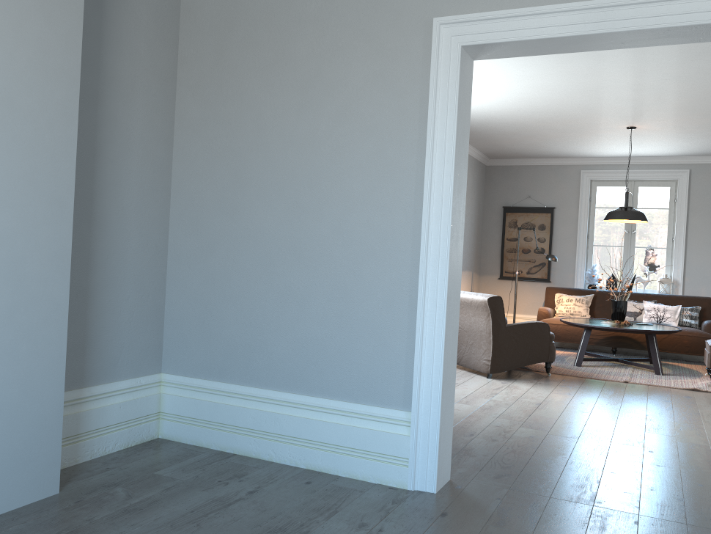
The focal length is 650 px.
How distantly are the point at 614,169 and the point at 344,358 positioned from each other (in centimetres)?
752

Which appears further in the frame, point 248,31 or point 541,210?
point 541,210

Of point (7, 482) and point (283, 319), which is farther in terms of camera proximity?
point (283, 319)

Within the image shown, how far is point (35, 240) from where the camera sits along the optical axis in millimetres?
2598

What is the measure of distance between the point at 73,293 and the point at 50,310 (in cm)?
46

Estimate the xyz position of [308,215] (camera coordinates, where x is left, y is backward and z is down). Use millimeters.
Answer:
(242, -3327, -264)

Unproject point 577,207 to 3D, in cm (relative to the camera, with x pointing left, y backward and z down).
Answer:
(-331, -964, -89)

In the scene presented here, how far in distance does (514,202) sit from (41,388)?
8.41 meters

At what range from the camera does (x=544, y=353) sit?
20.9ft

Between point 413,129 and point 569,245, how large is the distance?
7.23 metres

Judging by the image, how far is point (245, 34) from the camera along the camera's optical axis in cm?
350

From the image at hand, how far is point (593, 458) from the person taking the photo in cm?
372

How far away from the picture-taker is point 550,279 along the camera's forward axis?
32.1 feet

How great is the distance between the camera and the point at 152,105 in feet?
11.6

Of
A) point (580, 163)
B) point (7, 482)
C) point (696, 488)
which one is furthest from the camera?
point (580, 163)

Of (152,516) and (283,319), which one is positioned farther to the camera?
(283,319)

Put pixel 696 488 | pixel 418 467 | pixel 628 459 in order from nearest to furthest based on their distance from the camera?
pixel 418 467 < pixel 696 488 < pixel 628 459

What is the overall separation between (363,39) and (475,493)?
2.25 metres

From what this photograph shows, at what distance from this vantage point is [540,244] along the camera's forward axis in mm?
9829

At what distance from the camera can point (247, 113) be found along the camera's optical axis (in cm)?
349

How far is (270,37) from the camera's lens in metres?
3.44

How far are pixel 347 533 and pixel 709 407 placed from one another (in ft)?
13.4

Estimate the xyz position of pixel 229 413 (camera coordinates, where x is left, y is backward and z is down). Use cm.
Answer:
(67, -346, 78)
